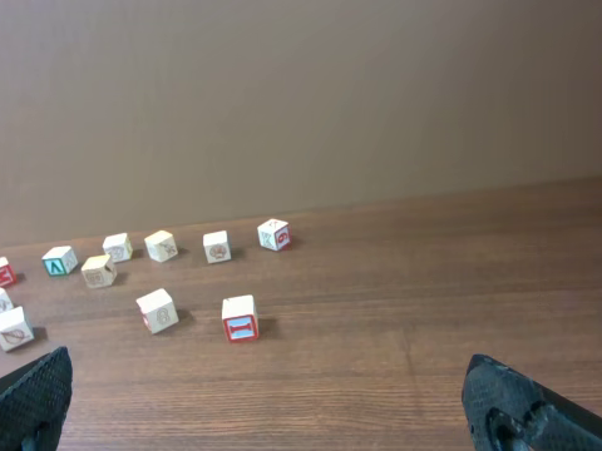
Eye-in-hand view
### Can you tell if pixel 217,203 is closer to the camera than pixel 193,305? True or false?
false

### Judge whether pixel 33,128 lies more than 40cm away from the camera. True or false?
true

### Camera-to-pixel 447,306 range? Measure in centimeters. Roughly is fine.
about 40cm

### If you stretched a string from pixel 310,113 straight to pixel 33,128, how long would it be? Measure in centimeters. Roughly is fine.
about 41cm

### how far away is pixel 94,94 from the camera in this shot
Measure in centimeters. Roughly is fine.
about 56cm

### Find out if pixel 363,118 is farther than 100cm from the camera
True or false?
false

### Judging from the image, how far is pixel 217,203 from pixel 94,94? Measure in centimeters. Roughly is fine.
about 24cm

